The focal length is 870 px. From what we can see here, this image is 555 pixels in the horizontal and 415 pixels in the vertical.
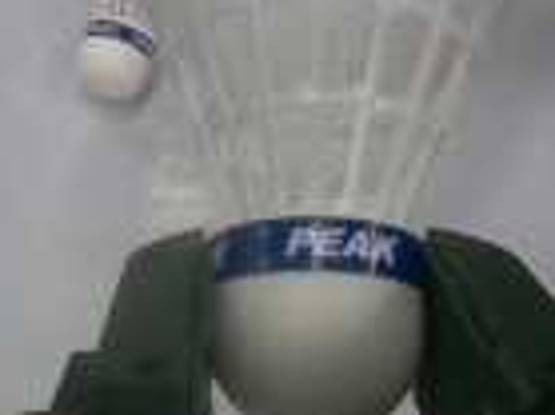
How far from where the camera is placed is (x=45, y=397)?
264 millimetres

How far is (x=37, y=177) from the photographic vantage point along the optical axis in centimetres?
29.9

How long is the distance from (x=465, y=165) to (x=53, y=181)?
0.528ft

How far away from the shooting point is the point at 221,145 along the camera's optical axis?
0.099m

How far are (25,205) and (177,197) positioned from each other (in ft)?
0.174

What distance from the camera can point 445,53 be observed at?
0.095 m

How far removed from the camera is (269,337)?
0.295 ft

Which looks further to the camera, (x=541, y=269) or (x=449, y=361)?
(x=541, y=269)

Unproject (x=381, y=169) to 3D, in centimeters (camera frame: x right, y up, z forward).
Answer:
(1.1, 0.4, 9.4)

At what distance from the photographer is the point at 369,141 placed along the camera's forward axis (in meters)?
0.094

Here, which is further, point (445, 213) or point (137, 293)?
point (445, 213)

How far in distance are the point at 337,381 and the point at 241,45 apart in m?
0.038

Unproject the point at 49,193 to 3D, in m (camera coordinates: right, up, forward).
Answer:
(-0.079, 0.005, 0.297)

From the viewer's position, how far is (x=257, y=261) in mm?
93

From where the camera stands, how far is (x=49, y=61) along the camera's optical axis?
0.323 meters

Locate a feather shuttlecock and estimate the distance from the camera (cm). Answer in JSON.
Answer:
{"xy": [317, 345], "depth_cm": 9.0}

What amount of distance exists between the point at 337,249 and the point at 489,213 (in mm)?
262
